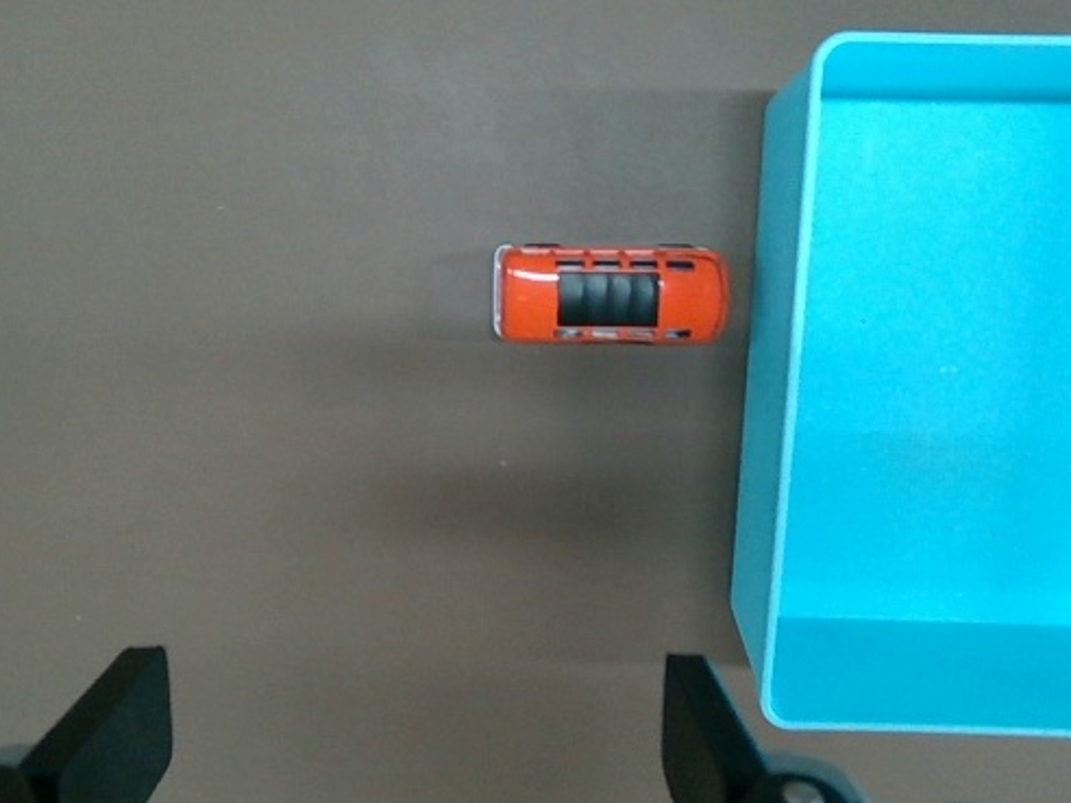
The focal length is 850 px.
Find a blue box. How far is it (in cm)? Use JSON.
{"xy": [956, 508], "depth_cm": 48.1}
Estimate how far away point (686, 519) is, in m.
0.490
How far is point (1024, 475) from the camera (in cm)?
47.5
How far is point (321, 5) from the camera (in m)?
0.450
